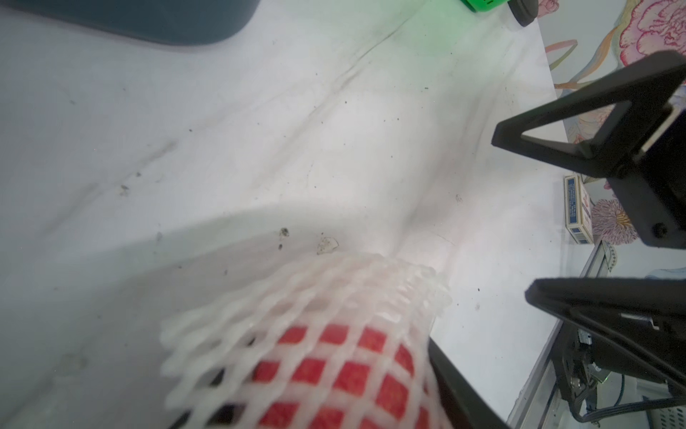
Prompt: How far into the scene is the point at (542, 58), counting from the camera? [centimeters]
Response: approx. 44.3 centimeters

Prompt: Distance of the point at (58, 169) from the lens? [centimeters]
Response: approx. 7.2 centimeters

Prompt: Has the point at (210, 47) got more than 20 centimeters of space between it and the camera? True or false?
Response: false

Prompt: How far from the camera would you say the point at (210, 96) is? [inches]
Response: approx. 3.9 inches

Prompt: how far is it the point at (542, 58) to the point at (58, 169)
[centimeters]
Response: approx. 64.1 centimeters

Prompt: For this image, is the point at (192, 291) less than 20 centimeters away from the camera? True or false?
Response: true

